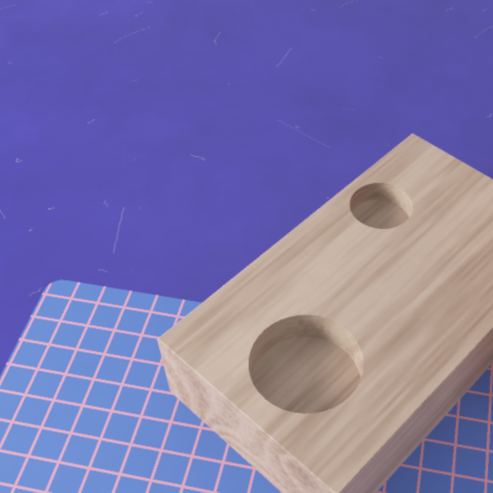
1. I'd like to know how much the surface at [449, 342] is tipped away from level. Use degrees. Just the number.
0
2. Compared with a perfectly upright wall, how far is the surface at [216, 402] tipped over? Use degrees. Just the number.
0
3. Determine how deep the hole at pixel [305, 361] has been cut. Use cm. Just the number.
1.9
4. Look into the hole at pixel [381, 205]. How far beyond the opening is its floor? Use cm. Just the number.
1.3
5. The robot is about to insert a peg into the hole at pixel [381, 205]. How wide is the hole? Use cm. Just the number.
3.4
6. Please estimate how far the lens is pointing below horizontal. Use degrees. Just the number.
50
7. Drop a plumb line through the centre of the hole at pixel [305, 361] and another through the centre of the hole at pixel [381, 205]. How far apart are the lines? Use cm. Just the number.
10.5
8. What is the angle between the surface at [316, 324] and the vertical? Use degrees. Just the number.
0
